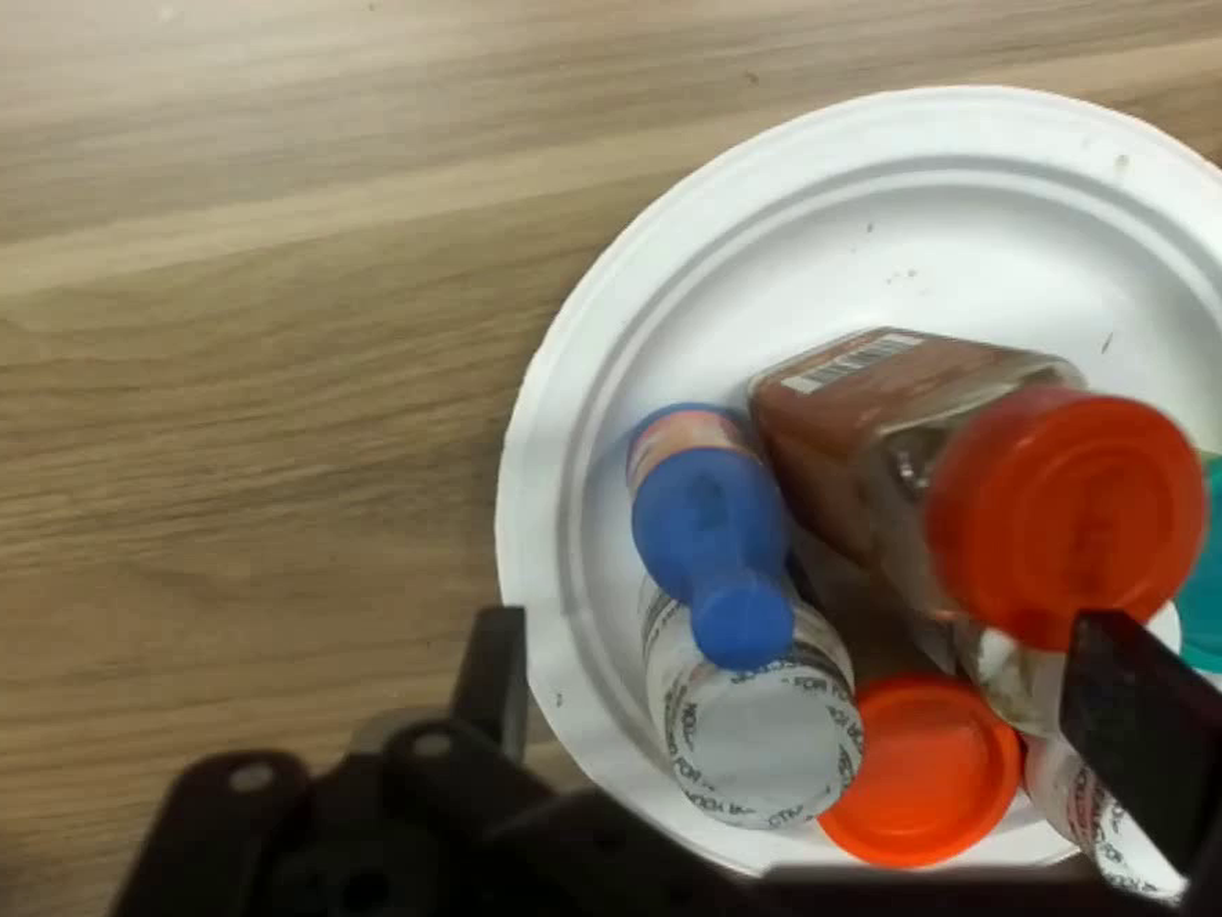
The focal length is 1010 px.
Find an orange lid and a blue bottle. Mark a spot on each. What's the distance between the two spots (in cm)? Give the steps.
Orange lid: at (1067, 486), depth ≈ 14.7 cm
Blue bottle: at (705, 506), depth ≈ 20.4 cm
Difference across the image ≈ 4.7 cm
Depth difference = 20.4 - 14.7 = 5.7 cm
Straight-line distance = sqrt(difference across the image^2 + depth difference^2) = sqrt(4.7^2 + 5.7^2) = 7.4 cm
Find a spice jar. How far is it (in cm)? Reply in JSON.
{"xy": [994, 482], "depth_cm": 14.9}
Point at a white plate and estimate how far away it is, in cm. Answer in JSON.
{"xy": [975, 212], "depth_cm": 24.7}
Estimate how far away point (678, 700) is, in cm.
20.7
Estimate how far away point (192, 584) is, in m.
0.28
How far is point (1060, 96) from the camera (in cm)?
22.9
